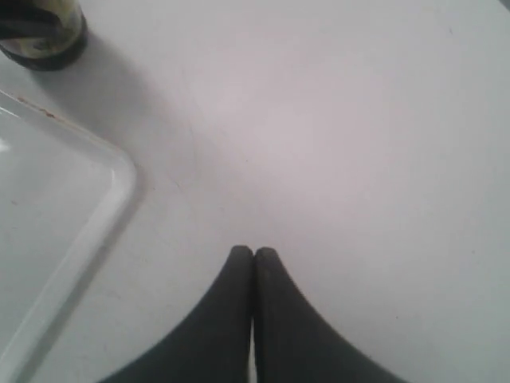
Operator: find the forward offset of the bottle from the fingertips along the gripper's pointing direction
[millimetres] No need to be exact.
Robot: Approximately 146 millimetres
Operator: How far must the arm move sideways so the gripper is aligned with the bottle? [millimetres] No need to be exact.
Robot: 121 millimetres left
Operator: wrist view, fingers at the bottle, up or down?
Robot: Up
